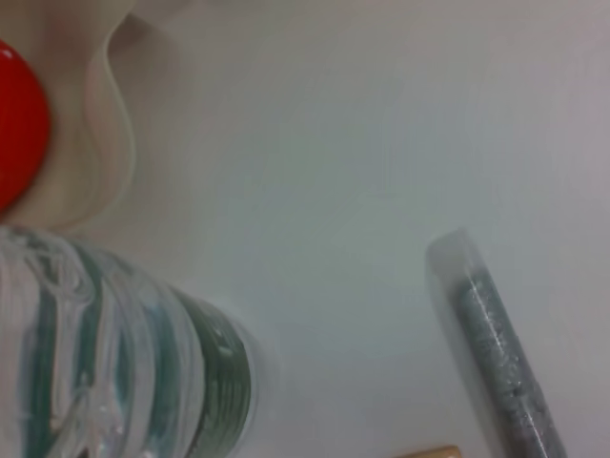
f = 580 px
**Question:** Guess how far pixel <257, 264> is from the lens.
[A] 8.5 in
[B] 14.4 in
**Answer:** [A] 8.5 in

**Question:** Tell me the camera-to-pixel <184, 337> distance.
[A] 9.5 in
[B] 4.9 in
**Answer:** [B] 4.9 in

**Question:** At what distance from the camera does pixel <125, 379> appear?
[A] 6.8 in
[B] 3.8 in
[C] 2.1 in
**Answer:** [B] 3.8 in

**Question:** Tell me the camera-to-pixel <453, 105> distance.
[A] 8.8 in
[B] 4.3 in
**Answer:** [A] 8.8 in

